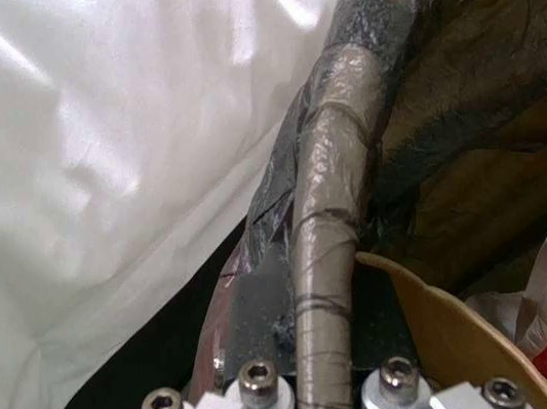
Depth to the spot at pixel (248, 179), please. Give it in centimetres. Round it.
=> 38 cm.
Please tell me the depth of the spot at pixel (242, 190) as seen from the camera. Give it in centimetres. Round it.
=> 38 cm.
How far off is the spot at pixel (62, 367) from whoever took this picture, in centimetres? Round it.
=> 30 cm.
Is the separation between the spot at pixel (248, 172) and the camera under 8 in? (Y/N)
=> N.
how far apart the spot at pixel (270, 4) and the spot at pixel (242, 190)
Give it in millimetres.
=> 104 mm.
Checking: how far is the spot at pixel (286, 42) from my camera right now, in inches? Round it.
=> 14 in.
